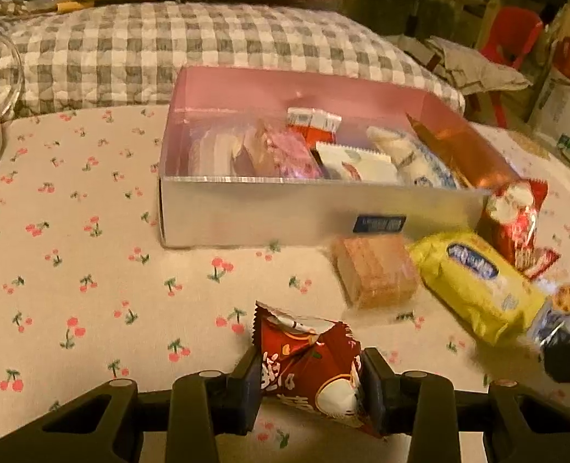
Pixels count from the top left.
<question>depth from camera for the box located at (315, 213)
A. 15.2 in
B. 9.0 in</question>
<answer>B</answer>
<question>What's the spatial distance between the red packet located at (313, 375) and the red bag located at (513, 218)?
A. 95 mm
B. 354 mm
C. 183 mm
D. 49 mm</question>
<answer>C</answer>
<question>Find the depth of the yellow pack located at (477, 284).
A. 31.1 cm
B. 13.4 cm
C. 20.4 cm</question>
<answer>C</answer>
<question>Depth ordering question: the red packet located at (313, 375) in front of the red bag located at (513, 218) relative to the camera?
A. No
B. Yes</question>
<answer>B</answer>
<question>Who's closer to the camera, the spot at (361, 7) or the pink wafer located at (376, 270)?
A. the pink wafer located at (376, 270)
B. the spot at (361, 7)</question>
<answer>A</answer>
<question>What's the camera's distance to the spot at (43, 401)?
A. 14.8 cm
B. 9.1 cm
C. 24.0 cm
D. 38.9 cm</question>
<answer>A</answer>
